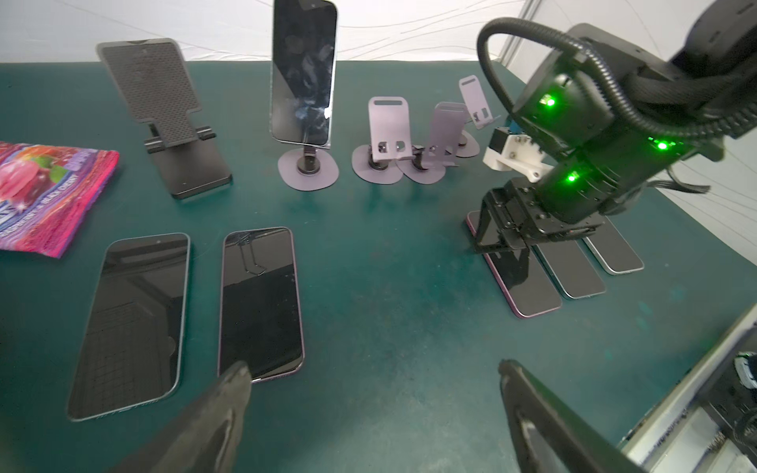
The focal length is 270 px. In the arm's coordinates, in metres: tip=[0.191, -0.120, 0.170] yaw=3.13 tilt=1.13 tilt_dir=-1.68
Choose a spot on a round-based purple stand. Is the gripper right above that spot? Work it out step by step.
Round-based purple stand: pixel (321, 179)
Going straight down, the gripper lands at: (332, 419)
Error right in the image ≈ -0.036 m
Error up in the image ≈ 0.265 m
Image right, in the arm's axes = (cos(yaw), sin(yaw)) = (cos(3.13), sin(3.13)) = (-1.000, 0.012)
Image up, in the arm's axes = (-sin(yaw), cos(yaw)) = (-0.012, -1.000)
Move = error right × image right + error up × image up = -0.036 × (-1.000, 0.012) + 0.265 × (-0.012, -1.000) = (0.033, -0.265) m
Goal = tip + move = (0.191, -0.120) + (0.033, -0.265) = (0.224, -0.385) m
Length of the move = √(0.033² + (-0.265)²) = 0.267 m
Lined up (within 0.02 m)? 0.267 ≥ 0.02, so no
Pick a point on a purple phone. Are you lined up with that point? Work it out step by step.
Purple phone: pixel (521, 278)
Going straight down, the gripper lands at: (332, 419)
Error right in the image ≈ 0.233 m
Error up in the image ≈ 0.143 m
Image right, in the arm's axes = (cos(yaw), sin(yaw)) = (cos(3.13), sin(3.13)) = (-1.000, 0.012)
Image up, in the arm's axes = (-sin(yaw), cos(yaw)) = (-0.012, -1.000)
Move = error right × image right + error up × image up = 0.233 × (-1.000, 0.012) + 0.143 × (-0.012, -1.000) = (-0.235, -0.140) m
Goal = tip + move = (0.191, -0.120) + (-0.235, -0.140) = (-0.044, -0.260) m
Length of the move = √((-0.235)² + (-0.140)²) = 0.274 m
Lined up (within 0.02 m)? 0.274 ≥ 0.02, so no
